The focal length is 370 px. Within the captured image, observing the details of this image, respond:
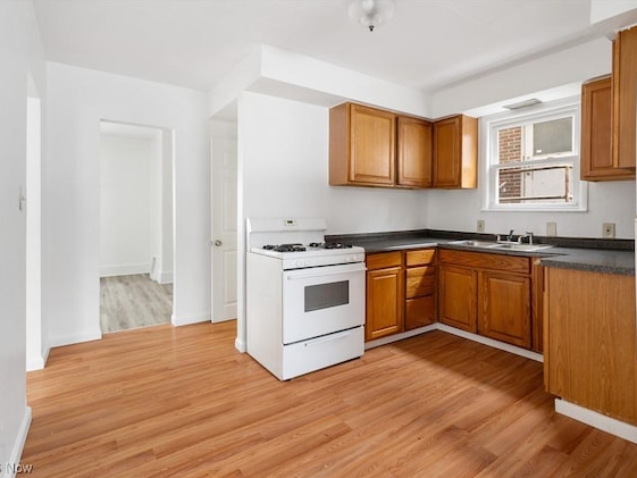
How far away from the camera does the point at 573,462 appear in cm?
172

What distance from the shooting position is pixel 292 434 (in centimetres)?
203

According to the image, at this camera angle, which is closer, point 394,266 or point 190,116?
point 394,266

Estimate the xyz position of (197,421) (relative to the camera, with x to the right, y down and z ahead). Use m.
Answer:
(-0.70, 1.06, 2.16)

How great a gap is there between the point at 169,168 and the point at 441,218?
4517mm

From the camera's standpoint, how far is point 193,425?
2130 millimetres

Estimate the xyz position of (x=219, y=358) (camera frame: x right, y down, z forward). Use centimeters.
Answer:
(-82, 100, 312)

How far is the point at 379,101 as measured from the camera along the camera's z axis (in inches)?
141

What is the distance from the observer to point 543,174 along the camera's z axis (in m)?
3.49

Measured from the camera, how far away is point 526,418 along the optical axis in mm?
2099

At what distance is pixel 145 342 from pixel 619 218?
423 centimetres

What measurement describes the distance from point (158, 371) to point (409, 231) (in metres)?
2.96

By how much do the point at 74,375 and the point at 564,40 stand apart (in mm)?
4443

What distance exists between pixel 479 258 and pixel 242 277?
6.93ft

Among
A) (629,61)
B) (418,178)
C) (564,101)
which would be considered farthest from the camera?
(418,178)

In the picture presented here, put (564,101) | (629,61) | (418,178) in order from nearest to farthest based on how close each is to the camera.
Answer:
1. (629,61)
2. (564,101)
3. (418,178)

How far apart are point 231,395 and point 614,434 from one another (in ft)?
7.33

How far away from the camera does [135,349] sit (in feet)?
11.0

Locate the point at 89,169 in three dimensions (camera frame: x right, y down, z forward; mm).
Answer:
(-2119, -642, 3513)

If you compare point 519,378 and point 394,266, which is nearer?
point 519,378

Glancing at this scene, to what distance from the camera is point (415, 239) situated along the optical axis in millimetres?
4167

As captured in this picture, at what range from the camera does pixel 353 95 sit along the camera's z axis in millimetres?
3411

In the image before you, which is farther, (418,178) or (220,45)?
(418,178)
